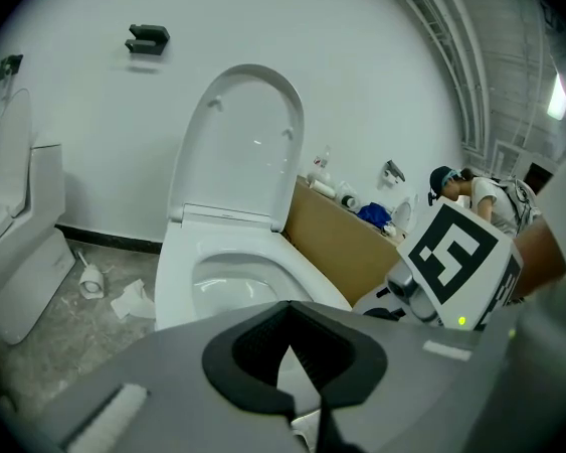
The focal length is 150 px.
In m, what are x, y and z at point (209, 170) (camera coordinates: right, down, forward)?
(-0.220, -0.167, 0.418)

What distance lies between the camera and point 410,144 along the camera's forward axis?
102.1 cm

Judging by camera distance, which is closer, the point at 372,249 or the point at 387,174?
the point at 372,249

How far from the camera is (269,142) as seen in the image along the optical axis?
47.2 cm

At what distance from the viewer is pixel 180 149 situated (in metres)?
0.320

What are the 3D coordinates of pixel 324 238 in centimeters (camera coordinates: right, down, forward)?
(12.2, 3.4, 43.9)

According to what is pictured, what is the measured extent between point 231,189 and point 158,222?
55.4 cm

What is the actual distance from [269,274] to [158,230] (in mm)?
706

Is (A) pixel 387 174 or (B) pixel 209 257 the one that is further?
(A) pixel 387 174

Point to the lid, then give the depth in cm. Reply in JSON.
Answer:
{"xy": [238, 144], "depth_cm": 43.0}

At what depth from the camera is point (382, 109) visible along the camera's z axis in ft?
2.562

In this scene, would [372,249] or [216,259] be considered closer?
[372,249]

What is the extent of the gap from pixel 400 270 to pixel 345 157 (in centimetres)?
95.9

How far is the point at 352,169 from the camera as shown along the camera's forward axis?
0.940 meters

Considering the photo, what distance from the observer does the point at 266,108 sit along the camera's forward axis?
42.4 cm

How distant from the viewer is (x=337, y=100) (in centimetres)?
67.7

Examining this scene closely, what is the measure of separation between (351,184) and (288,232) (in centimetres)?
69.0

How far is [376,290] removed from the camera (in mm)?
144
